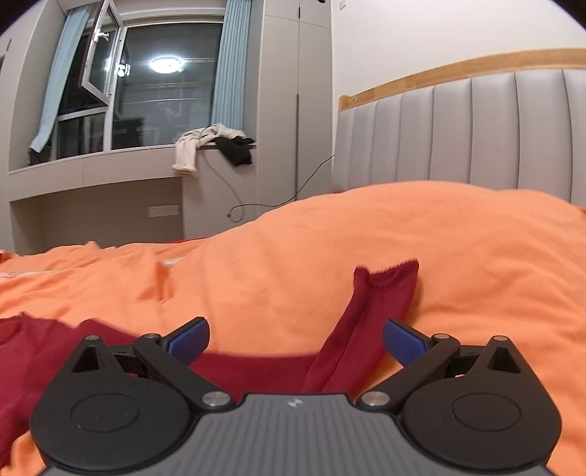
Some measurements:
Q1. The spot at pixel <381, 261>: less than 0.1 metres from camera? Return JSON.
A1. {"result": false}

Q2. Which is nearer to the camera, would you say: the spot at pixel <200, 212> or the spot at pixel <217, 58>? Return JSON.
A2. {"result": "spot at pixel <200, 212>"}

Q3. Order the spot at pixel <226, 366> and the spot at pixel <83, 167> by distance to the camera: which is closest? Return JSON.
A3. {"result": "spot at pixel <226, 366>"}

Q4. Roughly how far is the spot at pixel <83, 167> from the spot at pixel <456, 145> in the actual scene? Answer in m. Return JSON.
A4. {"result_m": 1.91}

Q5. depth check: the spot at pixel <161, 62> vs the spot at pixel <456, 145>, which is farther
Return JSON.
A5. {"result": "spot at pixel <161, 62>"}

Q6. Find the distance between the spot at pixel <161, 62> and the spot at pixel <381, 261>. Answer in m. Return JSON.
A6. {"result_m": 2.80}

